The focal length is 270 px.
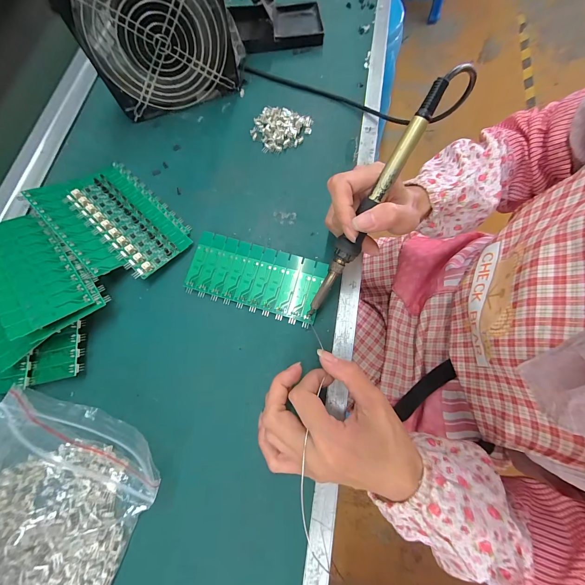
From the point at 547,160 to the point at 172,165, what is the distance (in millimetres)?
421

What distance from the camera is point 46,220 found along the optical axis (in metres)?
0.283

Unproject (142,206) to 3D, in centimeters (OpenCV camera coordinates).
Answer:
(-16.8, -9.7, 30.6)

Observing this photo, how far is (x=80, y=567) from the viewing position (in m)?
0.210

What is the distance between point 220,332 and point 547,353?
28.0 cm

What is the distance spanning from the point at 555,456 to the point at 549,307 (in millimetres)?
106

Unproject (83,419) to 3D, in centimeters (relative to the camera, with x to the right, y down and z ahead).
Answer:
(-18.5, 11.3, 24.2)

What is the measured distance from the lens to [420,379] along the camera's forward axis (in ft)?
1.183

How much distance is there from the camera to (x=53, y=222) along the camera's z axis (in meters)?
0.283

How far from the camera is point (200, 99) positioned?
355 mm

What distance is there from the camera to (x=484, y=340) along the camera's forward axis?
264 mm

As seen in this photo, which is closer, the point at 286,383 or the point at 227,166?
the point at 286,383

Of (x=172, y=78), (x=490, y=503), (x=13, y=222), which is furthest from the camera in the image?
(x=172, y=78)

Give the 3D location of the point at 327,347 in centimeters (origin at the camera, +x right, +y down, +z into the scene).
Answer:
(3.4, 5.3, 26.6)

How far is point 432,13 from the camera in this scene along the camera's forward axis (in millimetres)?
1500

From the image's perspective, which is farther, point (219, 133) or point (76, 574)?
point (219, 133)

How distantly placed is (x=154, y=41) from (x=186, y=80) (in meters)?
0.048

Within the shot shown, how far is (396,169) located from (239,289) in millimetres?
176

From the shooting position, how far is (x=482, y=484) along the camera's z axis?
0.204 m

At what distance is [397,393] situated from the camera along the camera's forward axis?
1.220 feet

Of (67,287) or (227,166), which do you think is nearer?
(67,287)

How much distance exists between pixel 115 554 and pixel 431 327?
410 mm

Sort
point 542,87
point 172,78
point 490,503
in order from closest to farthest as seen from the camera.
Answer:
point 490,503
point 172,78
point 542,87
